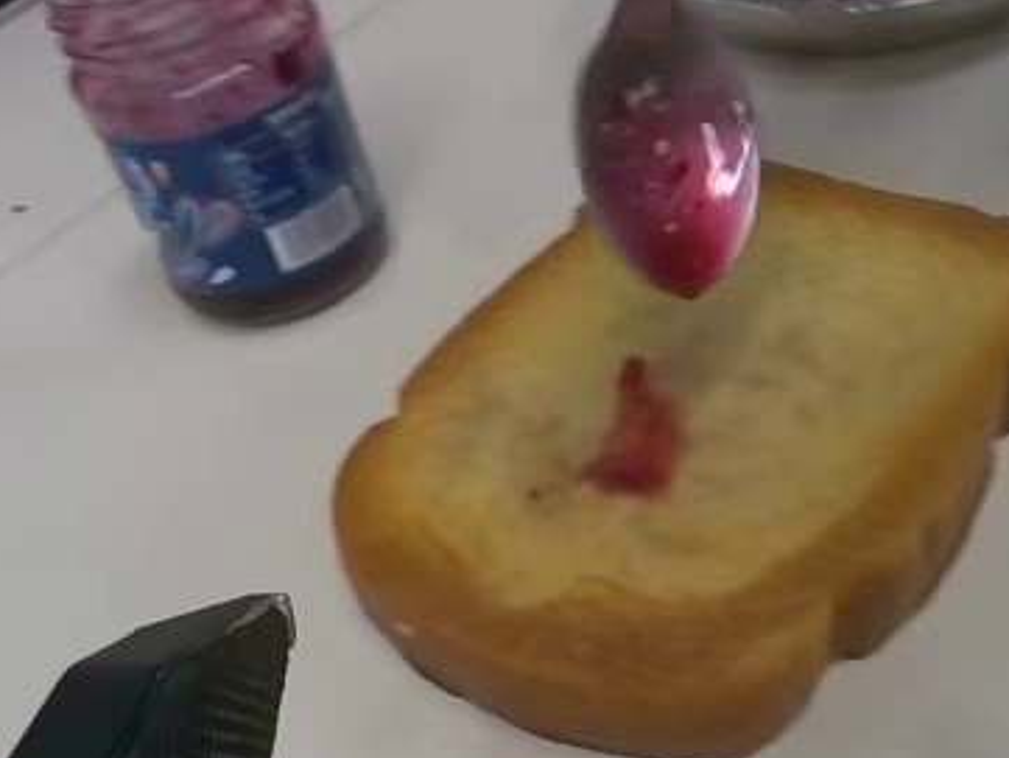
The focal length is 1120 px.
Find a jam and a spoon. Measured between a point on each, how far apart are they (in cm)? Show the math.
Jam: at (194, 37), depth ≈ 22.9 cm
Spoon: at (666, 121), depth ≈ 15.8 cm
Gap in the image plane ≈ 10.3 cm
Depth gap = 22.9 - 15.8 = 7.1 cm
Total distance = √(gap in the image plane² + depth gap²) = √(10.3² + 7.1²) = 12.5 cm
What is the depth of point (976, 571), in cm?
19.8
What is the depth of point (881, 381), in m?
0.199
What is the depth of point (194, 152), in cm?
24.3
